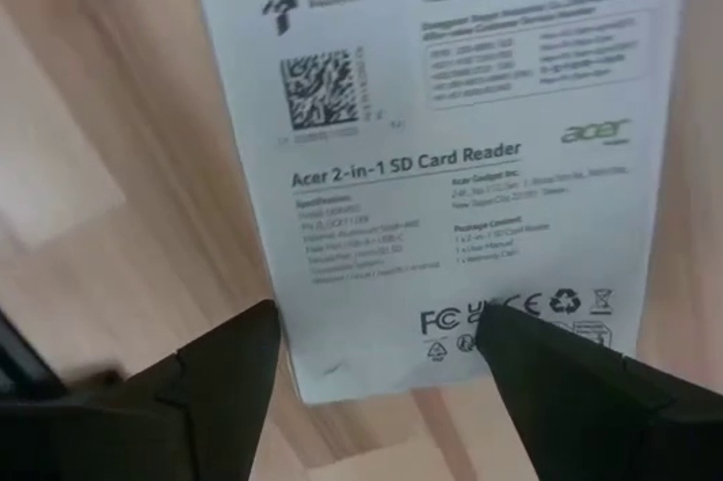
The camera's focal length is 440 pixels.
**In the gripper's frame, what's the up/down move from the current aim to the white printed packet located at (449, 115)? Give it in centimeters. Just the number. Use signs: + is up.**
4.8

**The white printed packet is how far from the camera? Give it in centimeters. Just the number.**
8.3

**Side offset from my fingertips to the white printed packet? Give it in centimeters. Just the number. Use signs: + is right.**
0.9

